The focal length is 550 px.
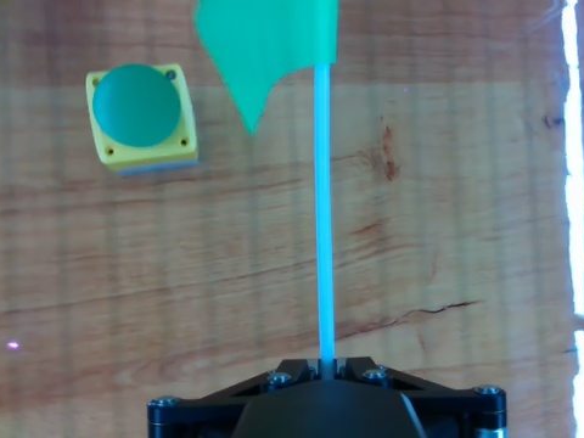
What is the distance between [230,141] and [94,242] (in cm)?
14.5

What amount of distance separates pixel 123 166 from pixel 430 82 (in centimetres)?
29.3

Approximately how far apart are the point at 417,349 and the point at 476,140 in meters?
0.212

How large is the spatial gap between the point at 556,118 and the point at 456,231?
158 millimetres

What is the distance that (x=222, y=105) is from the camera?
502 millimetres

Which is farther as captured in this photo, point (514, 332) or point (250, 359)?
point (514, 332)

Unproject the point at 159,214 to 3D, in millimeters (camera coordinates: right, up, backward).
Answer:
(-115, 4, -490)

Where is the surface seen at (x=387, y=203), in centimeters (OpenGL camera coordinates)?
(9.1, 1.5, -51.8)

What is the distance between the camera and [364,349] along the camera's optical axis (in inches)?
20.05

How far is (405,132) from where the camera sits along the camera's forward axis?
1.715 feet

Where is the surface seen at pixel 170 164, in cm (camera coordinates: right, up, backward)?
(-10.2, 4.6, -47.7)

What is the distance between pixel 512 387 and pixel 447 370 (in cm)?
7.1

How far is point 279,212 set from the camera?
505mm

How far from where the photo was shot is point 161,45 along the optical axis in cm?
49.8

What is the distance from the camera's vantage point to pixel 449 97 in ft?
1.737

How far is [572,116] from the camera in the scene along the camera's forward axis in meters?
0.546

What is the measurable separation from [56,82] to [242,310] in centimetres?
25.2

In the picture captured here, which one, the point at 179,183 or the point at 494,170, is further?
the point at 494,170

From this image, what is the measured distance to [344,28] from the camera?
0.521 metres

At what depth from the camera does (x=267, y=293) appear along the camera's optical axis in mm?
500
